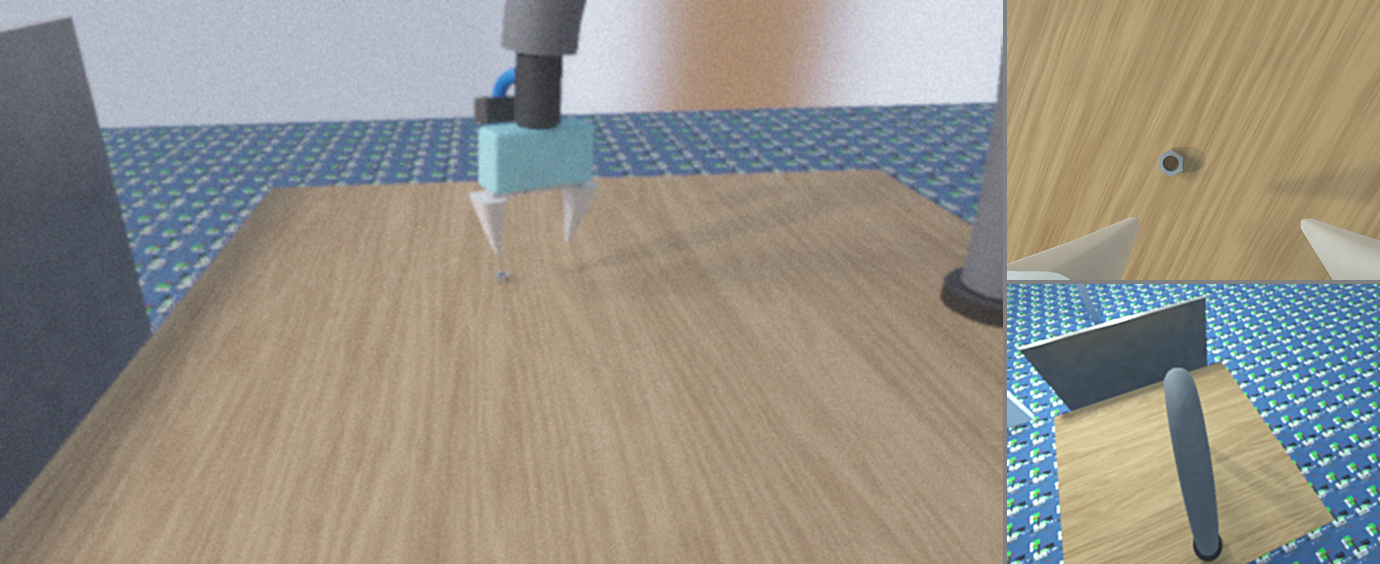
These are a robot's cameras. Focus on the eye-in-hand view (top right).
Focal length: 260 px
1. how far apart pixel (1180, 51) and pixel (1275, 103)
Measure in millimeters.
About 57 millimeters.
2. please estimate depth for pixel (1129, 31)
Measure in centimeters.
Estimated at 13.5 centimeters.
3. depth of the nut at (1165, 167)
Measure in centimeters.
I'd say 14.1 centimeters.
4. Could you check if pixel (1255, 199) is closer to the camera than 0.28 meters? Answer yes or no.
Yes
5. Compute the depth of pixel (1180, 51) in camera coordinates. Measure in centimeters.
The depth is 13.5 centimeters.
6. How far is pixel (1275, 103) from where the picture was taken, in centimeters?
Maybe 13.7 centimeters.
